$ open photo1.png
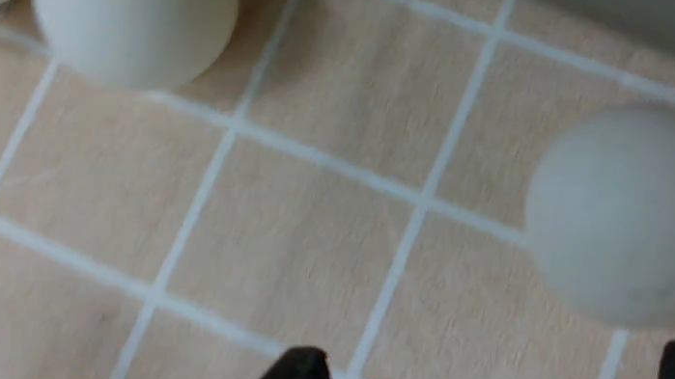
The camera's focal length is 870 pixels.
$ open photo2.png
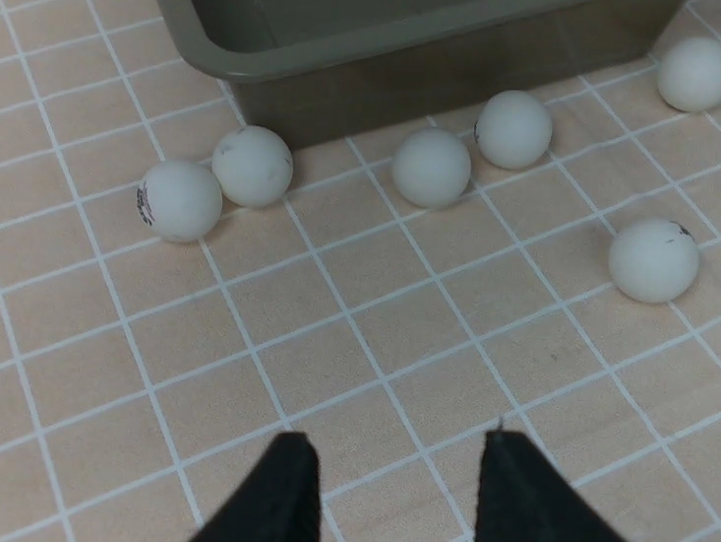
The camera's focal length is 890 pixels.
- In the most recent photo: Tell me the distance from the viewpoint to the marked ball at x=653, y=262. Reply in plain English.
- Close to 15.6 inches.
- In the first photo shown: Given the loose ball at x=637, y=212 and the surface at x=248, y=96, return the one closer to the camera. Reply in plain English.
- Going with the loose ball at x=637, y=212.
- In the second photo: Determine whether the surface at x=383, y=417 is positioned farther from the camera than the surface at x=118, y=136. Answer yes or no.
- No
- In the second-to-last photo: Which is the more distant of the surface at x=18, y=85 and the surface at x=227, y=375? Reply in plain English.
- Farther: the surface at x=18, y=85
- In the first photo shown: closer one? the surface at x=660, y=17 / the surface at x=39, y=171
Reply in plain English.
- The surface at x=660, y=17 is closer to the camera.
